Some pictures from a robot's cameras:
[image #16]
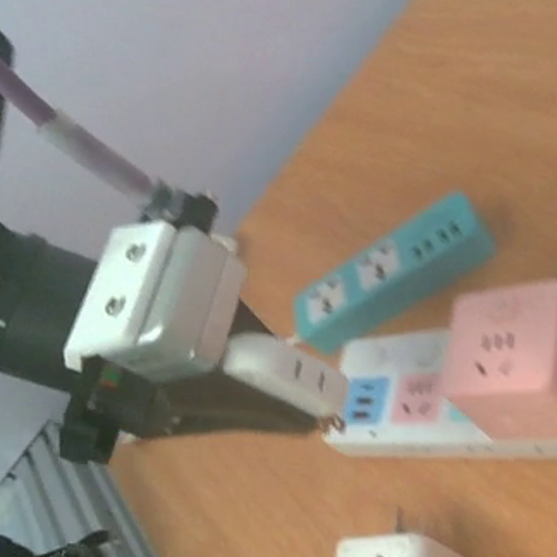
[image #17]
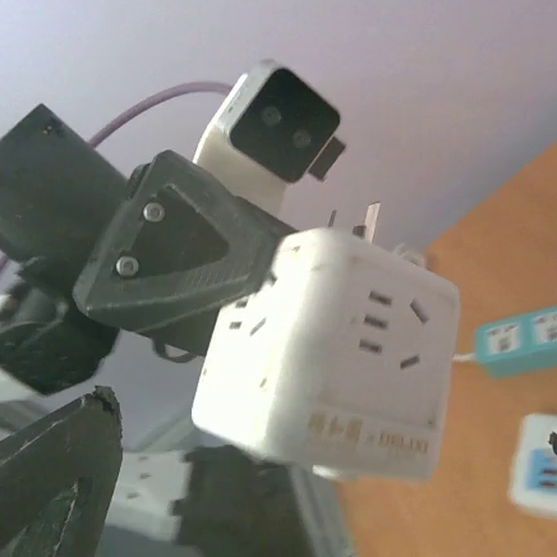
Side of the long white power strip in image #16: right.
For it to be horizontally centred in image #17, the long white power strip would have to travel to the left.
